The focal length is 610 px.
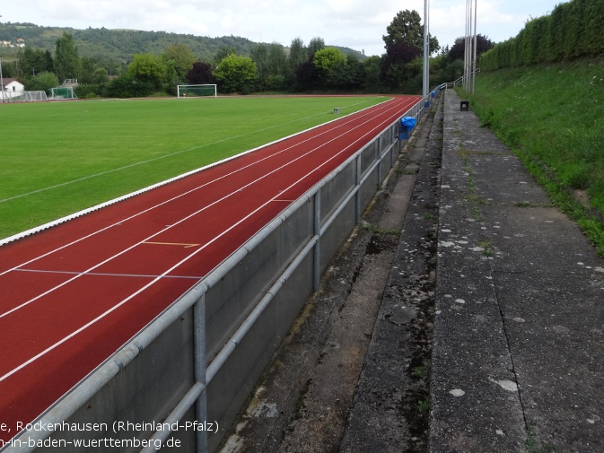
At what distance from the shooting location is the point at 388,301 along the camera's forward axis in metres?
6.04

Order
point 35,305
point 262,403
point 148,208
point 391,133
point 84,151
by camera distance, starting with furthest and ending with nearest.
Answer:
point 84,151 → point 391,133 → point 148,208 → point 35,305 → point 262,403

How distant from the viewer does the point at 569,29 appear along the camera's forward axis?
26660 mm

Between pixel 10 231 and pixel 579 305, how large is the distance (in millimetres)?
8284

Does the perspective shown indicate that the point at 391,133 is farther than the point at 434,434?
Yes

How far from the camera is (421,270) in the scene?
697cm

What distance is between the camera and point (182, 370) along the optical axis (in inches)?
126

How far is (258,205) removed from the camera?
1125 cm

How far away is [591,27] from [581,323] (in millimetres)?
22015

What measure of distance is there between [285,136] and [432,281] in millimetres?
17368

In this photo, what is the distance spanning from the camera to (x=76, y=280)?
7.22 metres

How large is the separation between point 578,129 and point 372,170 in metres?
4.61

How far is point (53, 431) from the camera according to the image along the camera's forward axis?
6.44ft

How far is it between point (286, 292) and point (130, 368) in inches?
112

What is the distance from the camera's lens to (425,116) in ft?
119

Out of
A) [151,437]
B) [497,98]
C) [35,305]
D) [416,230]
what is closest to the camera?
[151,437]

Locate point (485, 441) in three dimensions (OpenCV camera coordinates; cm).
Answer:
(99, 116, 329)

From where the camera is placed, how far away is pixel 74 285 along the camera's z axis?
23.1ft

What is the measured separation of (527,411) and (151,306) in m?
4.03

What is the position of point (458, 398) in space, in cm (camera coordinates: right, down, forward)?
(96, 106, 376)

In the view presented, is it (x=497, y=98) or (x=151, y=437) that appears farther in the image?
(x=497, y=98)

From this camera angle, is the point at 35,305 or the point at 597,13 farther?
the point at 597,13

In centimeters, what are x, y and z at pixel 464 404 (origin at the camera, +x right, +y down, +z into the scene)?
(98, 107, 369)
